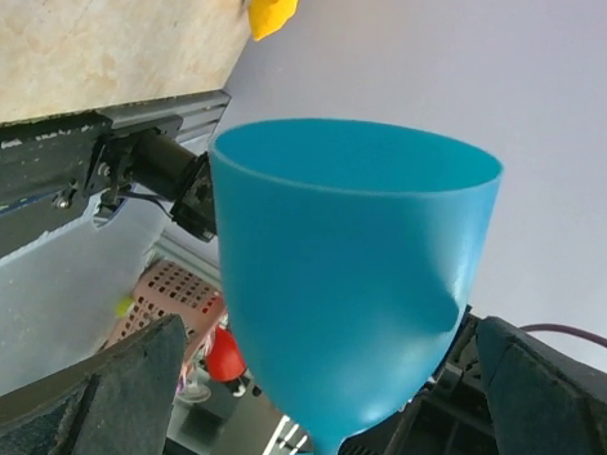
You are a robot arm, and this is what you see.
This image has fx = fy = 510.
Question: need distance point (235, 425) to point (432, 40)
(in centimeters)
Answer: 92.0

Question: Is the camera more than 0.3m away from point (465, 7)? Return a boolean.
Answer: True

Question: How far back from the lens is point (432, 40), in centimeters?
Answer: 78.6

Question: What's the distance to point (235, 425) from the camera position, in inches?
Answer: 45.9

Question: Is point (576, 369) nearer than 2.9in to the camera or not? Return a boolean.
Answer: False

